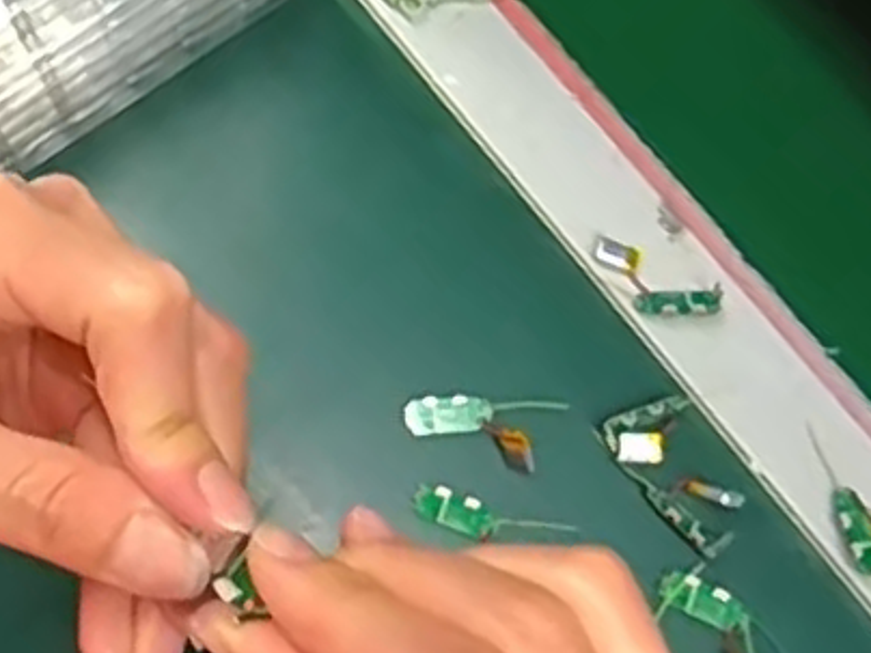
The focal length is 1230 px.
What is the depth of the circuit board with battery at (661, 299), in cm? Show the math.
Endpoints: (590, 253), (719, 313)
True size ~ 5.0 cm
Size in pixels = sqrt((719 - 590)**2 + (313 - 253)**2) = 142 px
Distance from the camera = focal length * true size / size in pixels = 1230 * 5.0 / 142 = 43.3 cm
